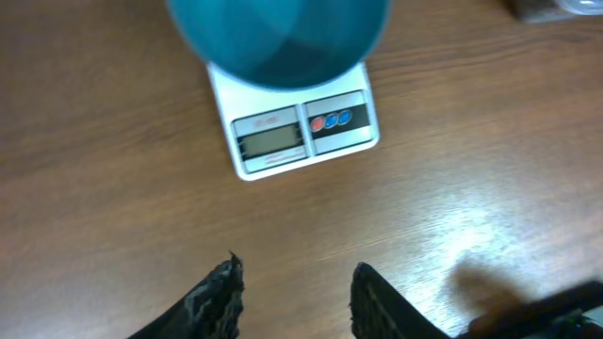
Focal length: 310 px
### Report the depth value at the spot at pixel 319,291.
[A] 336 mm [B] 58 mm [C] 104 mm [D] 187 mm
[A] 336 mm

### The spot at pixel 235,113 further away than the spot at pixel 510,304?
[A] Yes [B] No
[B] No

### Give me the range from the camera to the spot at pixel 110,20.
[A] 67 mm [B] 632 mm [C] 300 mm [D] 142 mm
[C] 300 mm

